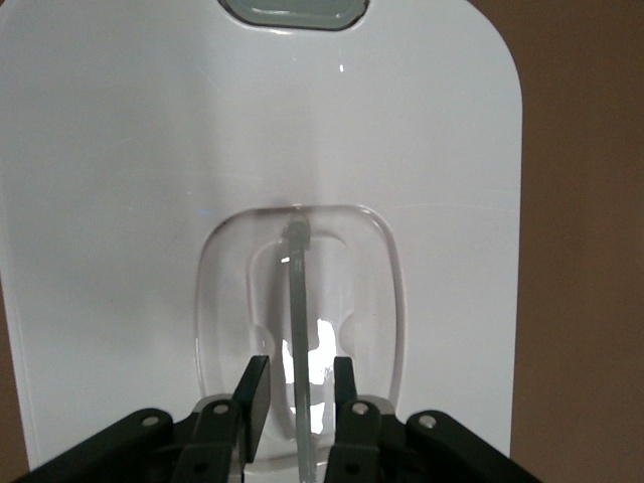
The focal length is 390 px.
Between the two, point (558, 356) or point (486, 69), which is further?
point (558, 356)

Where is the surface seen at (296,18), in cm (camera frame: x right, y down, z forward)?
(-1.2, -9.2, 15.6)

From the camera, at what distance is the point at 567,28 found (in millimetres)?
370

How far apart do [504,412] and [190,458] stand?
0.621ft

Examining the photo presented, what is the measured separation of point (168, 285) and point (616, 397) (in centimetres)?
51.5

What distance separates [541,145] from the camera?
379mm

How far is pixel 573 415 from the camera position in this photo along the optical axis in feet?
1.411

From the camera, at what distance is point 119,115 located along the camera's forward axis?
0.147m

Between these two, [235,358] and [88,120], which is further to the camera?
[235,358]

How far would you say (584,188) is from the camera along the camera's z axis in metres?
0.398

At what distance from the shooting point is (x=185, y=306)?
0.163m

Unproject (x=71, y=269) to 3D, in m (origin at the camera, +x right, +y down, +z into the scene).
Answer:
(-0.099, 0.009, 0.151)

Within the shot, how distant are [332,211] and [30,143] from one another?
0.386 ft

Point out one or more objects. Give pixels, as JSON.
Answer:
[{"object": "clear handle", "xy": [298, 302]}]

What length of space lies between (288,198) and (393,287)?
2.63 inches

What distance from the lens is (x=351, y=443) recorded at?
97 mm

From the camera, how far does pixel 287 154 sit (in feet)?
0.539

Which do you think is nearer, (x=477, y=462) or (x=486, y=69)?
(x=477, y=462)
